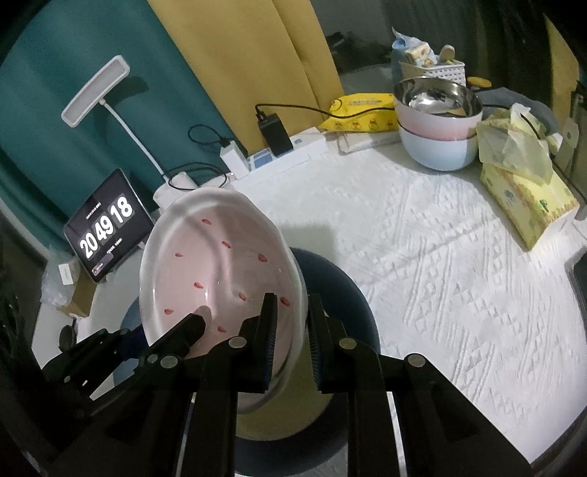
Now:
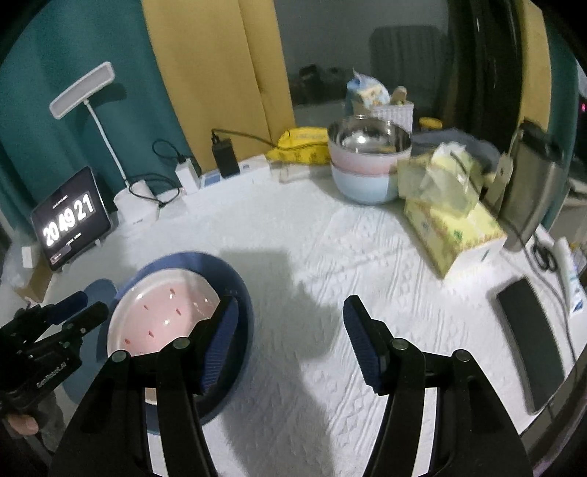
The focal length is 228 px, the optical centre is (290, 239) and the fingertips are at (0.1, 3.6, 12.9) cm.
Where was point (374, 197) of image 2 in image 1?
[452, 163]
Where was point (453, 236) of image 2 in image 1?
[540, 206]
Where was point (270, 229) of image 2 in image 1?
[343, 208]
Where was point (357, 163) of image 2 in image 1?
[432, 127]
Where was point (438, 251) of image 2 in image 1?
[524, 221]
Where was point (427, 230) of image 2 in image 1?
[511, 199]
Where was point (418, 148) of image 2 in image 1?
[487, 109]
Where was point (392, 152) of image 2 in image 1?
[463, 114]
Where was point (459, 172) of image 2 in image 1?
[535, 136]
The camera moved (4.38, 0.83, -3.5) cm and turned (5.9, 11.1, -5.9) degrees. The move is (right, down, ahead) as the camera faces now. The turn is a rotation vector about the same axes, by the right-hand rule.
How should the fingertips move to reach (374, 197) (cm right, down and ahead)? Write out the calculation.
Match in image 1: (452, 163)
Lens distortion: too large to triangulate
Depth by eye ≈ 28.7 cm
Right of the camera ≈ 11.3 cm
Down from the camera ≈ -5.7 cm
Offset = (right, down, depth) − fingertips = (11.3, -5.7, 28.7) − (0.1, 3.6, 12.9) = (11.2, -9.3, 15.8) cm
Is that point where the fingertips would close? no
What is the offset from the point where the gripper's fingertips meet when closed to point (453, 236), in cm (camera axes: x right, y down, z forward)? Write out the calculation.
Match in image 1: (540, 206)
Lens distortion: too large to triangulate
Depth by eye ≈ 18.8 cm
Right of the camera ≈ 16.6 cm
Down from the camera ≈ -0.3 cm
Offset = (right, down, depth) − fingertips = (16.6, -0.3, 18.8) − (0.1, 3.6, 12.9) = (16.5, -3.9, 5.9) cm
Is that point where the fingertips would close? no
